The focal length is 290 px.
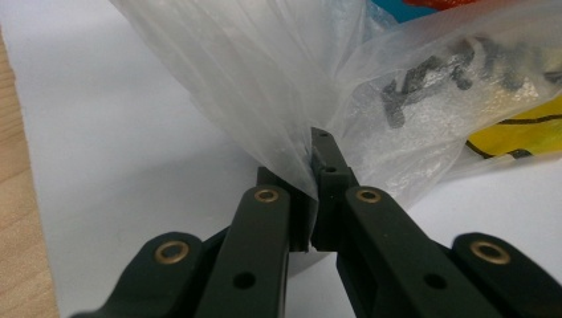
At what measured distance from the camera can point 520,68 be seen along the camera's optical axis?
0.523 ft

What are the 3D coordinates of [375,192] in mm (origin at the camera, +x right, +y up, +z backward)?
(26, -9, -78)

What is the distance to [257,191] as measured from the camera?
0.079m

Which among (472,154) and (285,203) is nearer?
(285,203)

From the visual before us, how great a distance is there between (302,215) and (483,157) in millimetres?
112

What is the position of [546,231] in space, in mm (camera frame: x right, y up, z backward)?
(120, -33, -129)

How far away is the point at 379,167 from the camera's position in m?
0.125

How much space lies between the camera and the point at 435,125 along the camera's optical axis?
14.0 centimetres

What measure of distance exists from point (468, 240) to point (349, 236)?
0.028m

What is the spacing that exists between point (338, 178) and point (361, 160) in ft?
0.151

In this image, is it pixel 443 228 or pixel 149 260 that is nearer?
pixel 149 260

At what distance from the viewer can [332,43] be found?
0.154 m

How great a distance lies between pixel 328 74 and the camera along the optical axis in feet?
0.478

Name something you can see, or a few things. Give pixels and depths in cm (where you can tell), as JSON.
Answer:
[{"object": "film", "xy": [292, 133]}, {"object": "yellow packet", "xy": [524, 133], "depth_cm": 14.7}]

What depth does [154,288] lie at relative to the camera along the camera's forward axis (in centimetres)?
5.0

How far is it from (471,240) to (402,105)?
0.305ft

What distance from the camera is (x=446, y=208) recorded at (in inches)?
4.99

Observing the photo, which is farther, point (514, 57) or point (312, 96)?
point (514, 57)
